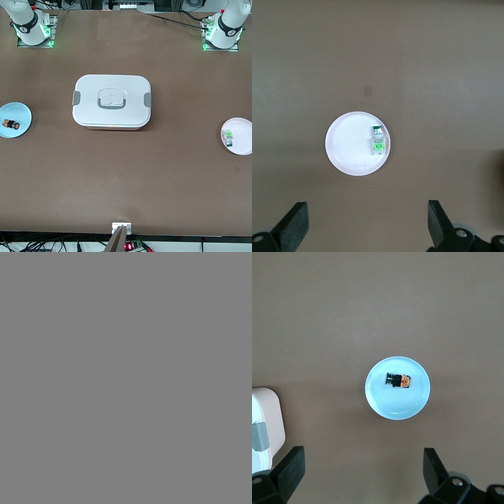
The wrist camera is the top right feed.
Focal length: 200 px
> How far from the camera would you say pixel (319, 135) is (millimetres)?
595 millimetres from the camera.
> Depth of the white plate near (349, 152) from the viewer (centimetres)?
Roughly 59.5 centimetres.
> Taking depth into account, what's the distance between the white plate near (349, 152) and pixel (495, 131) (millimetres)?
Roughly 438 millimetres in a straight line.
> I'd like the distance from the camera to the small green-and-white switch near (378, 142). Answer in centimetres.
I'd say 57.1 centimetres.
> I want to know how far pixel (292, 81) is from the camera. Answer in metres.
It's 0.585 metres away.
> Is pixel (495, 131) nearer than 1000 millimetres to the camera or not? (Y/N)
Y.
